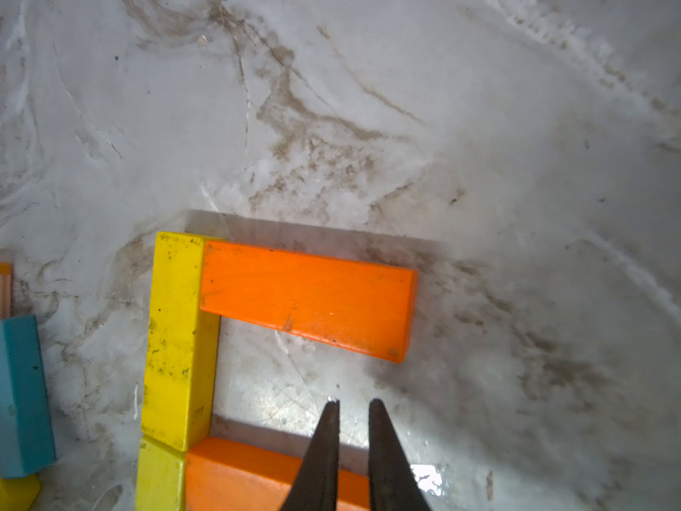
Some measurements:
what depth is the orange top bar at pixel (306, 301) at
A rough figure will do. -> About 11 centimetres.
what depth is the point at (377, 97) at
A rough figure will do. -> About 11 centimetres.
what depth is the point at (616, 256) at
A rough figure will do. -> About 8 centimetres.
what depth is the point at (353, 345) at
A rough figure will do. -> About 10 centimetres.
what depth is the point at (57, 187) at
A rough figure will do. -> About 19 centimetres.
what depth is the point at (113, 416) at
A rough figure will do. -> About 17 centimetres.
